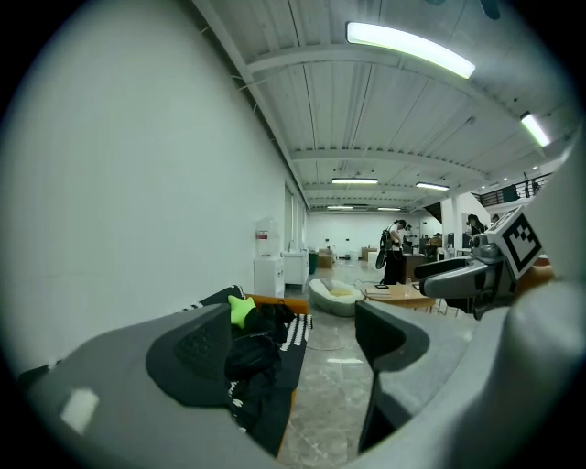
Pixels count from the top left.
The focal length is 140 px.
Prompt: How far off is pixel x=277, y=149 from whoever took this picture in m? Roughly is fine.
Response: ~2.4 m

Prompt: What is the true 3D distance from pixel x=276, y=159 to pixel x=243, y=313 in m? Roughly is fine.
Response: ~2.5 m

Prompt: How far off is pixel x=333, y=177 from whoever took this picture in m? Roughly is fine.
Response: ~3.7 m

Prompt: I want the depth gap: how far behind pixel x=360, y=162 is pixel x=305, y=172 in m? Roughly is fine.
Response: ~0.7 m

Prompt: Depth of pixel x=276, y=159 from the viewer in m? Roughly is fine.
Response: ~2.4 m

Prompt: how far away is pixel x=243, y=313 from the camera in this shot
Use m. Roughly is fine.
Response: ~0.9 m

